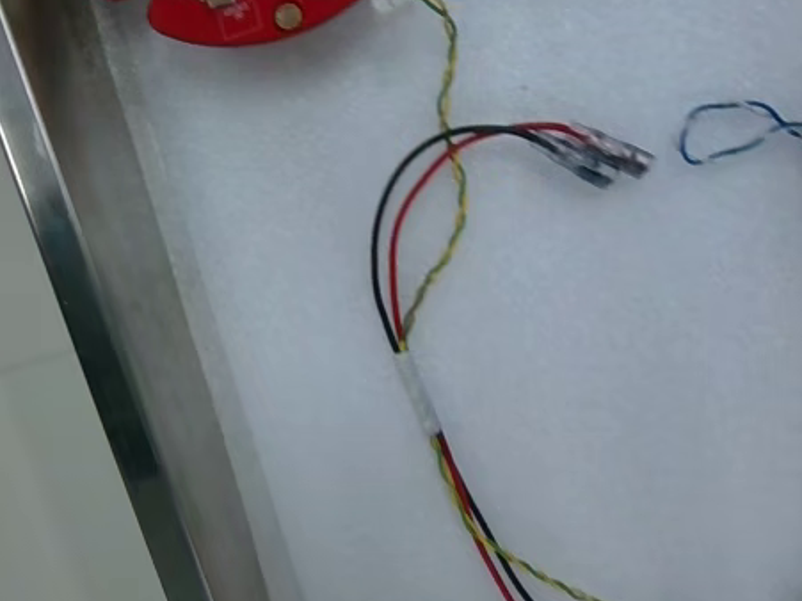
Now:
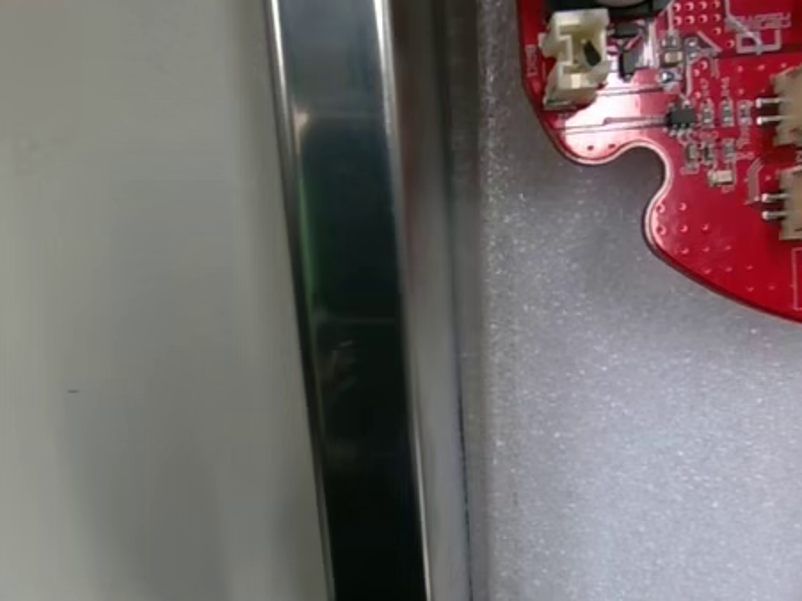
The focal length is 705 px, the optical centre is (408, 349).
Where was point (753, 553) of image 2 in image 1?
[291, 194]
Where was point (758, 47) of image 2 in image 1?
out of view
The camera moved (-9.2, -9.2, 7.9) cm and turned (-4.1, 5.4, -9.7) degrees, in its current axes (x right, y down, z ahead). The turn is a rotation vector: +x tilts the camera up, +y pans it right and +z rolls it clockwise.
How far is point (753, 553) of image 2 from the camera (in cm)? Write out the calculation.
Match in image 1: (291, 194)
Lens distortion: small
Without the rotation = (291, 194) rotated by (4.1, -5.4, 9.7) degrees = (252, 113)
Shift in x = 252 − 753 = -501 px
Pixels from centre = 252 − 408 = -156 px
Depth = (focal length × move right − pixels from centre × move ahead) ÷ shift = (705 × (-9.2) − (-156) × 7.9) ÷ (-501) = (-6486 − (-1232.4)) ÷ (-501) = -5253.6 ÷ (-501) = 10.5 cm
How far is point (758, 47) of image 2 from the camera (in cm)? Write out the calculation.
Match in image 1: out of view, so can't triangulate
Estimated depth ≈ 7.7 cm
